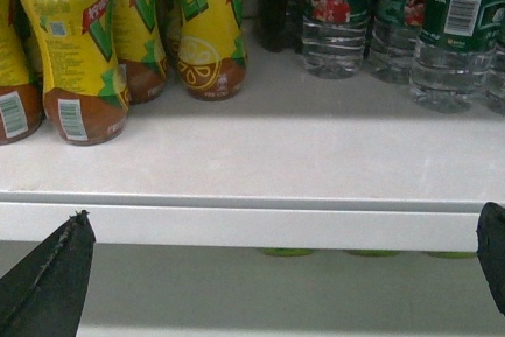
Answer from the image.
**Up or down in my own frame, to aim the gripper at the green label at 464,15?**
Down

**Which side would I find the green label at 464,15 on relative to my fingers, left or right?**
Right

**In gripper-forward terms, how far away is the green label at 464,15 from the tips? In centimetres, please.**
29.4 cm

